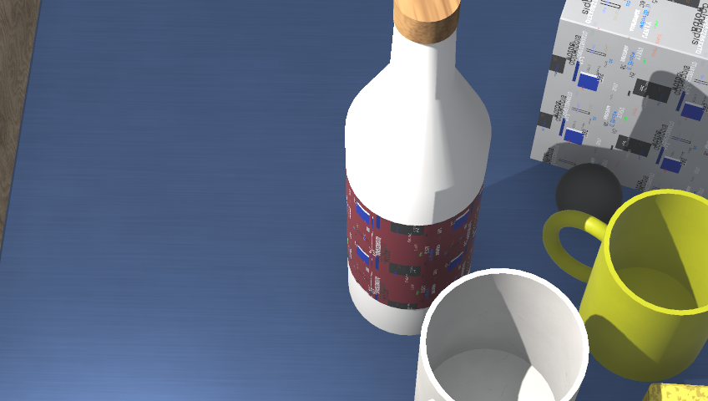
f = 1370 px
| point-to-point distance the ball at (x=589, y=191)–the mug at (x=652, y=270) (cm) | 7 |
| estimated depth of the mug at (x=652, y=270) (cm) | 87 |
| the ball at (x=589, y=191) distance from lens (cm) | 86 |
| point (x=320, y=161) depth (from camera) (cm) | 92 |
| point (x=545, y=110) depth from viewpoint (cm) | 86 |
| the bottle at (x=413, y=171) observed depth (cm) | 68 |
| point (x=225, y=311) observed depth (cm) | 87 |
